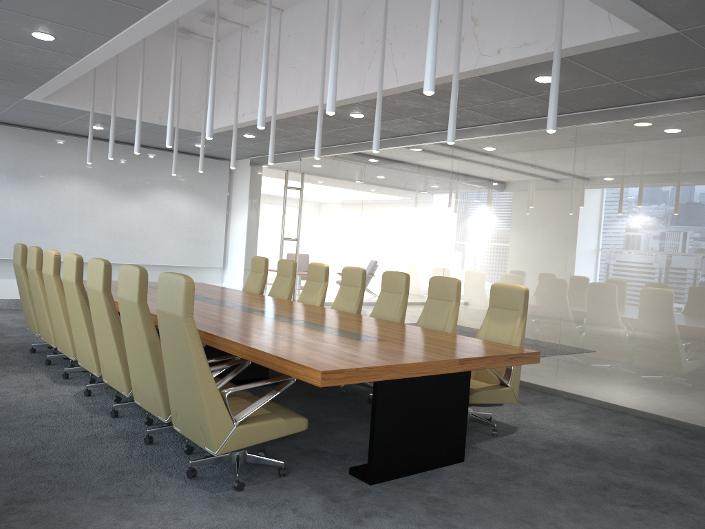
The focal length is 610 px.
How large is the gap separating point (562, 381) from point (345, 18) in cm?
527

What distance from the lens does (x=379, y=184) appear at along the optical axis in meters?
10.3

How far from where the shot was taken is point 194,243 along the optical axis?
1382 centimetres

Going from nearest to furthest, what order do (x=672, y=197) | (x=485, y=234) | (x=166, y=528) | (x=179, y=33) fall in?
(x=166, y=528)
(x=672, y=197)
(x=485, y=234)
(x=179, y=33)

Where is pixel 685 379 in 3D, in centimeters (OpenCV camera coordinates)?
(351, 122, 644)

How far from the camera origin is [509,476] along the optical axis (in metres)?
4.64

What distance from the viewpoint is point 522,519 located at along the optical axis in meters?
3.90

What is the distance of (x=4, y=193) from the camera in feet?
37.3

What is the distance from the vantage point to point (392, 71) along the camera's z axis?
6.94m

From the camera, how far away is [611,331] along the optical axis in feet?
23.2

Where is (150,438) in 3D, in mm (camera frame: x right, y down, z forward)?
(-1578, 1358, 4768)

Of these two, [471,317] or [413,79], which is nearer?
[413,79]

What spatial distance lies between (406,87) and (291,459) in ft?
13.9

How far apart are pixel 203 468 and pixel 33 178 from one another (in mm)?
9373

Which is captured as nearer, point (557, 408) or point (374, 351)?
point (374, 351)

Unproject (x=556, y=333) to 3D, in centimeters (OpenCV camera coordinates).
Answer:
(255, 86, 763)

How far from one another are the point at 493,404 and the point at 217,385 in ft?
8.55

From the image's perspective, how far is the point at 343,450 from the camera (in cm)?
498

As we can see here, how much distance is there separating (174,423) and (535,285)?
5.15 metres

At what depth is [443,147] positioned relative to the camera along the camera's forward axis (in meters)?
9.21

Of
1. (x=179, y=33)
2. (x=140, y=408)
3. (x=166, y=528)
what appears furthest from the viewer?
(x=179, y=33)

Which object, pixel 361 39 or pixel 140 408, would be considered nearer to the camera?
pixel 140 408

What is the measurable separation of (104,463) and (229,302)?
10.4 ft
